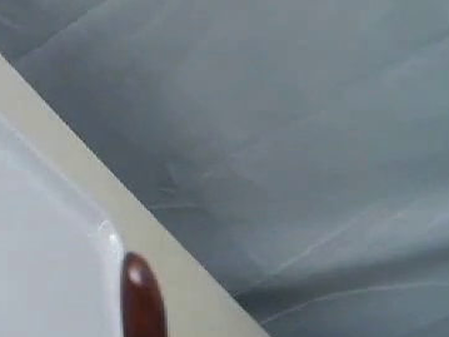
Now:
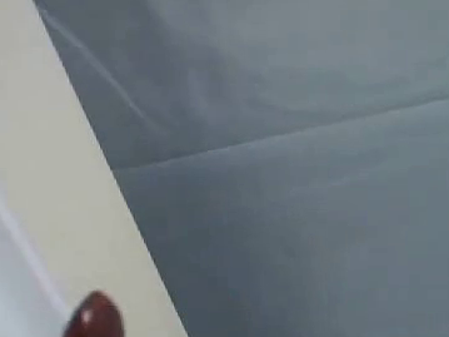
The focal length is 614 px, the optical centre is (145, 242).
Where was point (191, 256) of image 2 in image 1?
[85, 111]
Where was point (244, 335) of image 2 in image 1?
[145, 155]
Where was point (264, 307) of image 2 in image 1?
[149, 128]
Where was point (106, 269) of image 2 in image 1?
[28, 110]
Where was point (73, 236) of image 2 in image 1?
out of view
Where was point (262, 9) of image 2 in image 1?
out of view
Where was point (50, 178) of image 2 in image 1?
out of view
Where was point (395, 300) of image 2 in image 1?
[228, 82]
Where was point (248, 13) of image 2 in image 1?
out of view
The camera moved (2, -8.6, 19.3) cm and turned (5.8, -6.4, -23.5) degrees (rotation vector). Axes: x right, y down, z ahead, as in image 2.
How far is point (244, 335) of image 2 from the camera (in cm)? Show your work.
Same point in image 1: (145, 155)
Lens distortion: small
Corrected for the turn = (145, 155) rotated by (-5.8, 6.4, 23.5) degrees = (234, 237)
Shift in y = 237 - 335 = -98 px
Pixels from centre = 237 - 242 = -5 px
Depth = (focal length * move down - pixels from centre * move ahead) / shift = (614 * (-8.6) - (-5) * 19.3) / (-98) = (-5280.4 - (-96.5)) / (-98) = -5183.9 / (-98) = 52.9 cm
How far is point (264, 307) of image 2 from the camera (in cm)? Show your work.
Same point in image 1: (149, 128)
Lens distortion: small
Corrected for the turn = (149, 128) rotated by (-5.8, 6.4, 23.5) degrees = (248, 214)
Shift in y = 214 - 307 = -93 px
Pixels from centre = 214 - 242 = -28 px
Depth = (focal length * move down - pixels from centre * move ahead) / shift = (614 * (-8.6) - (-28) * 19.3) / (-93) = (-5280.4 - (-540.4)) / (-93) = -4740 / (-93) = 51.0 cm
